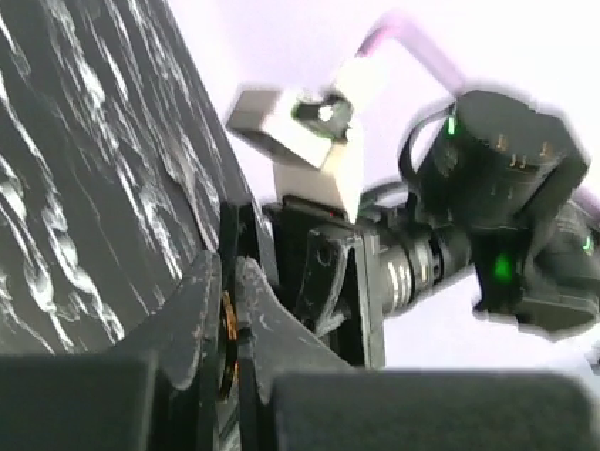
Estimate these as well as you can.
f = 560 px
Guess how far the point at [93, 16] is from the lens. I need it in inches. Somewhere near 23.3 inches.
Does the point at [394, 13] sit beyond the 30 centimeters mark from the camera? yes
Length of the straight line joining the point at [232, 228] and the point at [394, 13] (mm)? That's roughly 557 millimeters.
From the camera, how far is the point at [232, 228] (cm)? About 30.4 centimeters from the camera.
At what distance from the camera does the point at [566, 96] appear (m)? 0.725 meters, roughly.
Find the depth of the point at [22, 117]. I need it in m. The depth is 0.446 meters.
